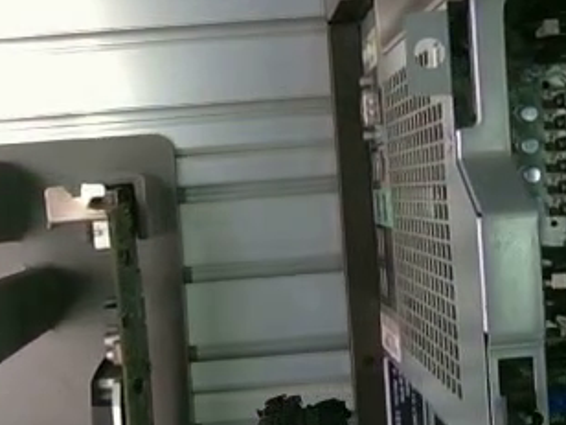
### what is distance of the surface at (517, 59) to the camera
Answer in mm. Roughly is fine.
Maybe 345 millimeters.

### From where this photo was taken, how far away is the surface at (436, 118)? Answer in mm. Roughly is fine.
The camera is 228 millimeters from the surface at (436, 118).

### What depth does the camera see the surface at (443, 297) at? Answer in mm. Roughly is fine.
It's roughly 238 millimeters from the lens.

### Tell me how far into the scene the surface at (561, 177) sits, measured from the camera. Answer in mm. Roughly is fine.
I'd estimate 350 millimeters.

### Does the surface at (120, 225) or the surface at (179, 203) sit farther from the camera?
the surface at (179, 203)

